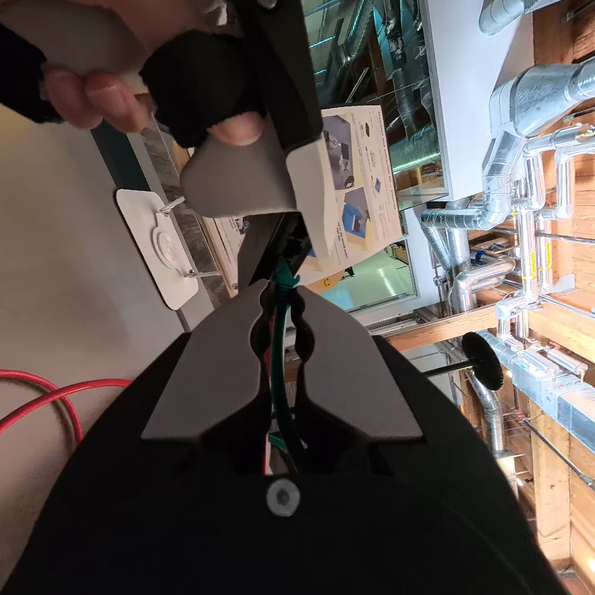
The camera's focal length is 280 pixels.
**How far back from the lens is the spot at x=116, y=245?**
16.4 inches

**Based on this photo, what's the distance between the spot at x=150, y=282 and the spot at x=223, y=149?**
17.3 inches

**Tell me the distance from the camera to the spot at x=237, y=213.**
4.5 inches

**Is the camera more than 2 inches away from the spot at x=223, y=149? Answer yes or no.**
yes

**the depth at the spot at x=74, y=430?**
10.6 inches

